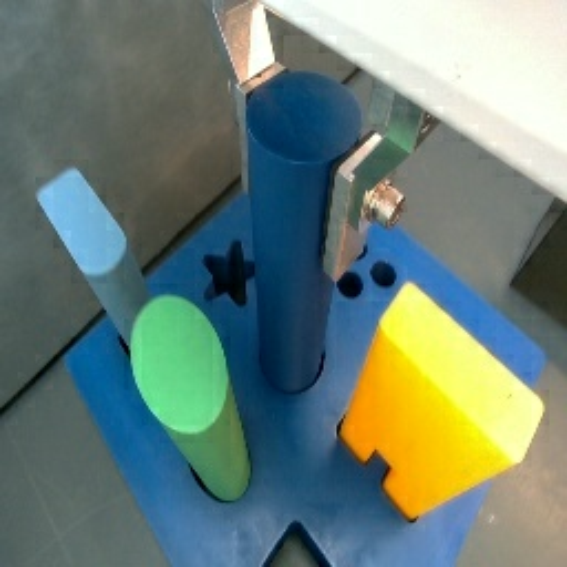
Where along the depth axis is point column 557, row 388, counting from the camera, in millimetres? Roughly 268mm from the viewpoint.
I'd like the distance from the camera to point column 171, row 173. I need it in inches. 12.7in or so.
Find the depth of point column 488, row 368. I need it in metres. Close to 0.116m.
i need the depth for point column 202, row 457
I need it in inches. About 5.1in.
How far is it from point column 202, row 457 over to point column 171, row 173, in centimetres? Around 24.2cm.
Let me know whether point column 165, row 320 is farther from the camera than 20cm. no
